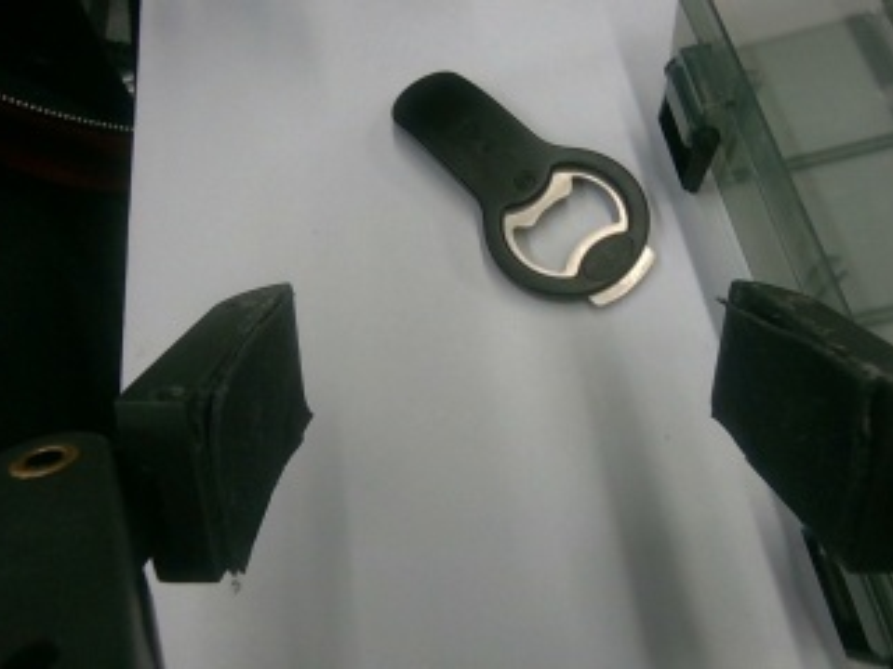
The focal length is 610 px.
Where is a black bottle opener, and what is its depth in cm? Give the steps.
Position in the image: (517, 171)
Edge pixels: (418, 141), (648, 268)
Size in pixels = sqrt((648 - 418)**2 + (268 - 141)**2) = 263 px
Physical size ~ 7.9 cm
Depth = focal length * physical size / size in pixels = 610 * 7.9 / 263 = 18.3 cm
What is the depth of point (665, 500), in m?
0.146
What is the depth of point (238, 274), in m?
0.195
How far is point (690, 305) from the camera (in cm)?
16.2
